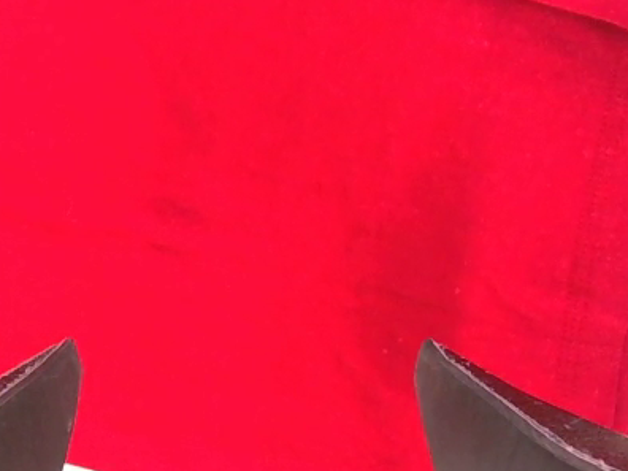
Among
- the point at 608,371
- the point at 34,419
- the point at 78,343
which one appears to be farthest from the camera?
the point at 78,343

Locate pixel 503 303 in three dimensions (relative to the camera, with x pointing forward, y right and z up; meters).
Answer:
(0.280, 0.082, -0.030)

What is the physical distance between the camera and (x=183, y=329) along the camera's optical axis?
29.4cm

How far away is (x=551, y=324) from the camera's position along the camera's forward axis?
0.911 ft

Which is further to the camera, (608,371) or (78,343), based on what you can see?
(78,343)

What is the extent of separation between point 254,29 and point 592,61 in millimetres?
147

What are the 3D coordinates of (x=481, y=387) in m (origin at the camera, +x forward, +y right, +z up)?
(0.114, 0.030, -0.028)

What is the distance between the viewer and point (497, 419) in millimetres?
103

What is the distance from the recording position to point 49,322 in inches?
11.86

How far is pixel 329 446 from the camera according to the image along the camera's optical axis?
28.7cm

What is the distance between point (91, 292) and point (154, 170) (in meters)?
0.069

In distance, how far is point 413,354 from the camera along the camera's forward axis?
0.283m

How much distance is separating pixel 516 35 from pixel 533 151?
0.050 m

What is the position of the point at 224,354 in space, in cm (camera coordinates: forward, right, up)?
(29.2, -4.3, -5.7)

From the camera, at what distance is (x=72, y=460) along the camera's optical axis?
0.985ft

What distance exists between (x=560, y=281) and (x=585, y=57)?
0.313 ft

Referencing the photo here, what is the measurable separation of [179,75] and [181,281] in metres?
0.098

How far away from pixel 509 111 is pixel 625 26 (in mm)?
56

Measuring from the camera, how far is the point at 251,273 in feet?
0.955

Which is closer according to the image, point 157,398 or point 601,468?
point 601,468

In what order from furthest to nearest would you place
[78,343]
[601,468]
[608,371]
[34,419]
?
[78,343], [608,371], [34,419], [601,468]

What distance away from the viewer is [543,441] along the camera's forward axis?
0.293 ft
